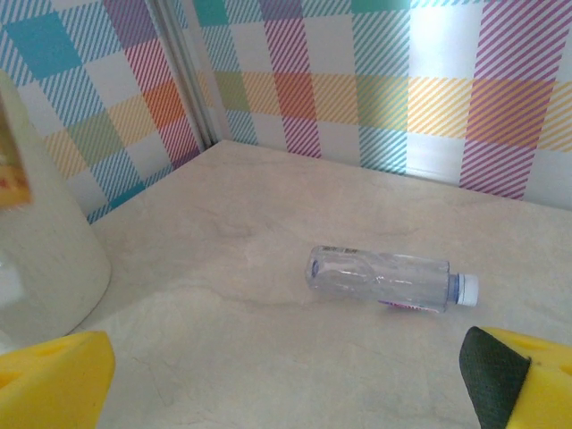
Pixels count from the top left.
**Question:** Find the depth of the spot at (87, 140).
Options: 0.42 m | 0.69 m
**Answer:** 0.69 m

**Question:** Does the spot at (478, 226) or the spot at (567, 302) sit farther from the camera?
Options: the spot at (478, 226) | the spot at (567, 302)
**Answer:** the spot at (478, 226)

**Question:** does the spot at (280, 107) sit closer to the lens than the spot at (542, 154) does
Options: No | Yes
**Answer:** No

**Question:** Please tell me the depth of the spot at (435, 164) as seen from the camera.
Options: 0.29 m | 0.15 m | 0.56 m
**Answer:** 0.56 m

**Question:** Work out how far the spot at (150, 125) is from the camera's viewpoint.
Options: 0.26 m | 0.45 m | 0.79 m | 1.37 m
**Answer:** 0.79 m

**Question:** distance the spot at (567, 302) and the spot at (87, 140)
Options: 0.53 m | 0.80 m
**Answer:** 0.80 m

**Question:** How far is the spot at (150, 125) to the spot at (435, 164)?
Options: 0.39 m | 0.92 m | 0.60 m
**Answer:** 0.60 m

